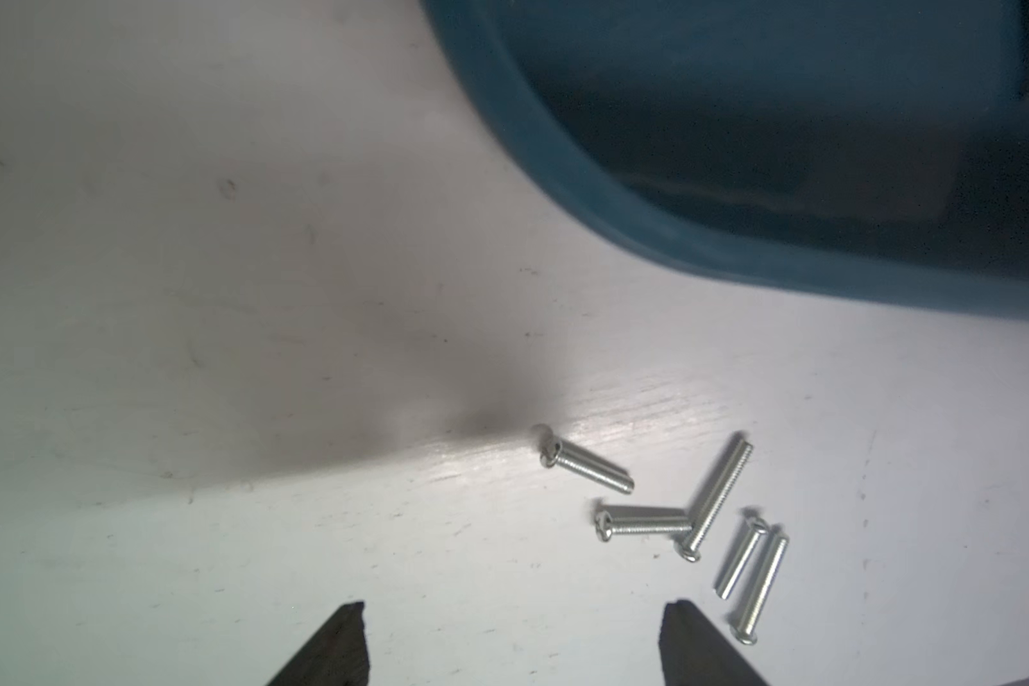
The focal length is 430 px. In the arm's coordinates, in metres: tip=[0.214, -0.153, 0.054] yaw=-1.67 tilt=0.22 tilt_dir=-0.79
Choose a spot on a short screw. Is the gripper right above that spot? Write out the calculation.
Short screw: pixel (559, 454)
Going straight down, the gripper lands at: (500, 500)
Gap right in the picture ≈ 0.019 m
Gap up in the picture ≈ 0.015 m
Picture right, in the arm's axes = (cos(yaw), sin(yaw)) = (cos(-1.67), sin(-1.67)) = (-0.099, -0.995)
Picture up, in the arm's axes = (-sin(yaw), cos(yaw)) = (0.995, -0.099)
Move = gap right * picture right + gap up * picture up = 0.019 * (-0.099, -0.995) + 0.015 * (0.995, -0.099) = (0.013, -0.020) m
Goal = tip + move = (0.214, -0.153) + (0.013, -0.020) = (0.227, -0.173) m
Distance to move = sqrt(0.013^2 + (-0.020)^2) = 0.024 m
Lined up (within 0.02 m)? 0.024 >= 0.02, so no
